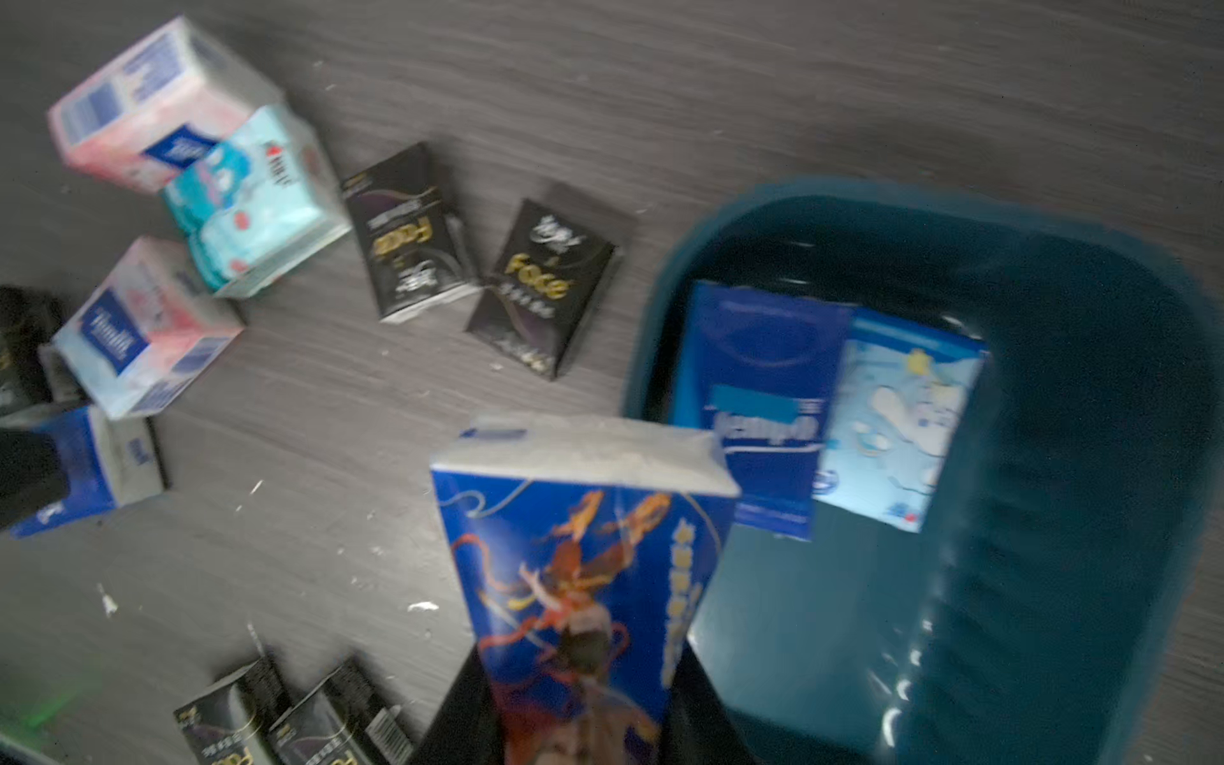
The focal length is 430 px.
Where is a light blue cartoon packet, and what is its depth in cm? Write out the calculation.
Position in the image: (257, 208)
Opposite edges: (190, 246), (324, 156)
Apparent span = √((324 - 190)² + (246 - 156)²) = 161 px
Real span ≈ 7.4 cm
Distance from the camera = focal length × real span / apparent span = 430 × 7.4 / 161 = 19.8 cm
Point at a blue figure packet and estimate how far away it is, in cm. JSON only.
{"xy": [588, 508], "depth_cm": 6.4}
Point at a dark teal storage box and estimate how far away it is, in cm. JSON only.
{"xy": [971, 641], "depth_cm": 17.0}
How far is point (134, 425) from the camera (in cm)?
23.8
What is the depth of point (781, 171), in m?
0.190
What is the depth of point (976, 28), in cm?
17.6
